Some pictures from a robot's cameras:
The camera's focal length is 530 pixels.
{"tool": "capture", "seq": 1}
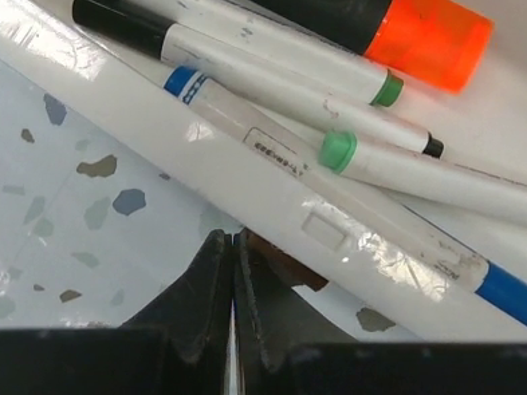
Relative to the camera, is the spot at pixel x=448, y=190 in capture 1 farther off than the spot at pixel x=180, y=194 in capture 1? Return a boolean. false
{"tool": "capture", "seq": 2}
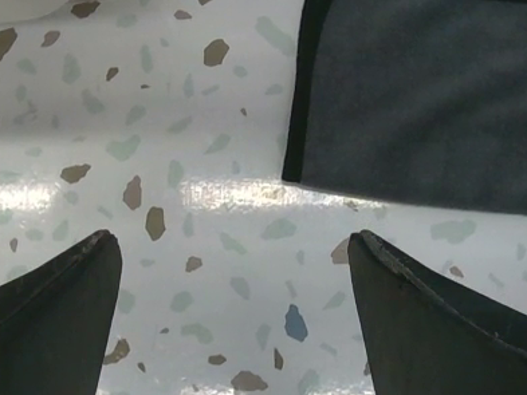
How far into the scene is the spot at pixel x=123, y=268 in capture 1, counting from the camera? Depth: 9.8 in.
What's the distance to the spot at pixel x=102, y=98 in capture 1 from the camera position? 5.4 in from the camera.
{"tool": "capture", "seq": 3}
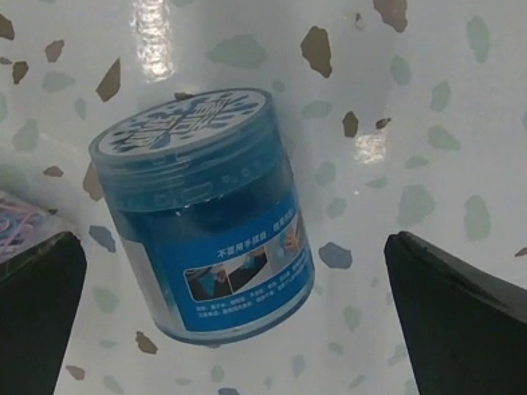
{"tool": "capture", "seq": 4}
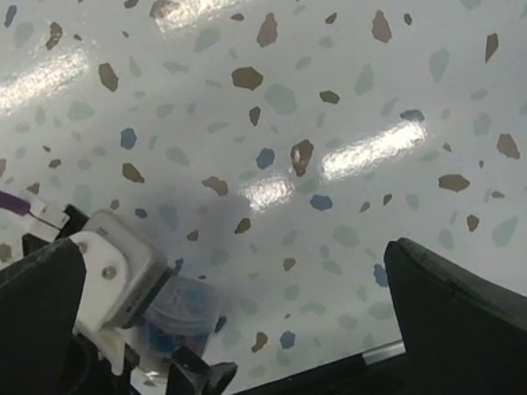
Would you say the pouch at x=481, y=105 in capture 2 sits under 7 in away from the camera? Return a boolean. false
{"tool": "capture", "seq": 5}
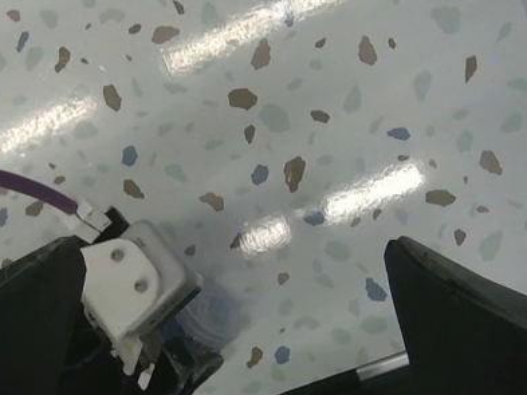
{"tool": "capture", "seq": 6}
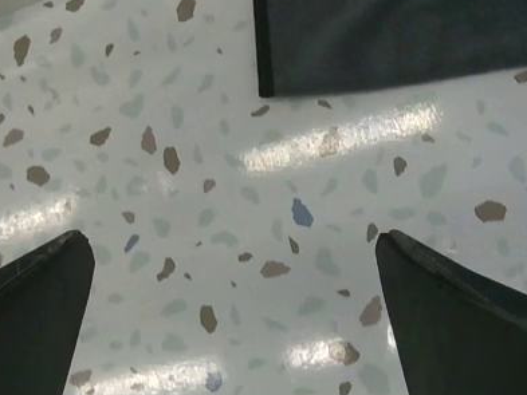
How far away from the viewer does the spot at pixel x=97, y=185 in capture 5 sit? About 15.9 in.
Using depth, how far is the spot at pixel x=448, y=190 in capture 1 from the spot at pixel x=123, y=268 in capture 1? Approximately 5.9 in.
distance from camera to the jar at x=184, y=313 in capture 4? About 14.7 in from the camera.
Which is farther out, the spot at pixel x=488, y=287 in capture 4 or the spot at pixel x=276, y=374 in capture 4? The spot at pixel x=276, y=374 in capture 4 lies farther out.
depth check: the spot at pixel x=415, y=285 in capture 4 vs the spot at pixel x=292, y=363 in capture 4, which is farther It would be the spot at pixel x=292, y=363 in capture 4.
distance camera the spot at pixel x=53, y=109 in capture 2 12.9 in from the camera.
